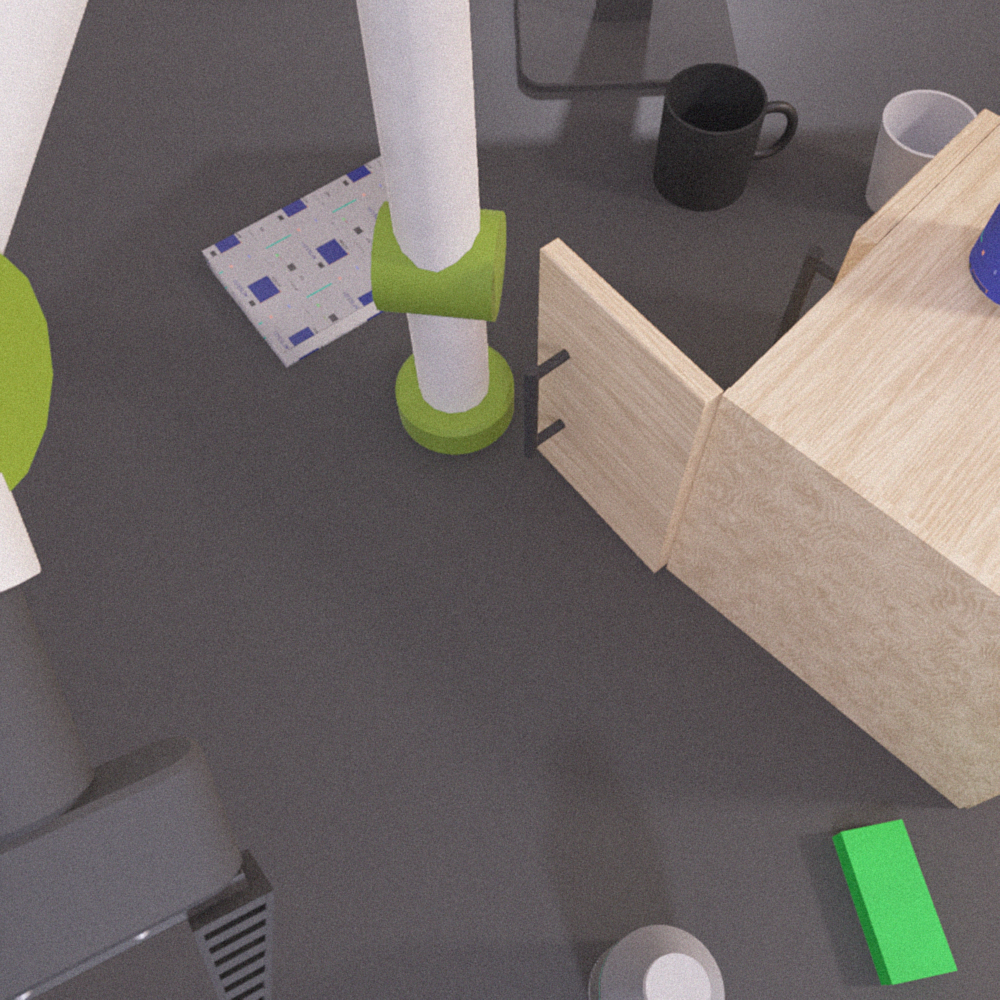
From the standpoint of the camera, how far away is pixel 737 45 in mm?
1015

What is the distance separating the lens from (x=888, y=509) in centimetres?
50.3

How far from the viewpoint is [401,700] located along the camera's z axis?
70.6 cm

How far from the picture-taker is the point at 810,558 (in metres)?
0.586

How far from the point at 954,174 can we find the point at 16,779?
1.975 ft

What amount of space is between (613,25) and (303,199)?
385 millimetres

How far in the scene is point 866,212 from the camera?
90.8 centimetres

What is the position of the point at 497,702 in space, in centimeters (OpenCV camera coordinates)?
(-0.2, 14.5, 70.4)

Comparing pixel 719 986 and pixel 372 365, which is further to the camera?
pixel 372 365

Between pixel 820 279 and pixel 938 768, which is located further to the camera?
pixel 820 279

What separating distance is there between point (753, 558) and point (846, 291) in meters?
0.177

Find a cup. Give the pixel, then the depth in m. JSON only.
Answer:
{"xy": [917, 131], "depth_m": 0.884}

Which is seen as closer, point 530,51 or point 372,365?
point 372,365

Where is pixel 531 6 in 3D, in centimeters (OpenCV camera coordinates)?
(3.3, -51.9, 103.5)

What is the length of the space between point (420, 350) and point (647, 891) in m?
0.403

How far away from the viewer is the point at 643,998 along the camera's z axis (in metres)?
0.475

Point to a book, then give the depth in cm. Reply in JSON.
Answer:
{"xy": [307, 265], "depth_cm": 86.6}

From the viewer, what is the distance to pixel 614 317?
1.851 feet

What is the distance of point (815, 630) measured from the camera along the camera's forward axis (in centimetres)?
64.2
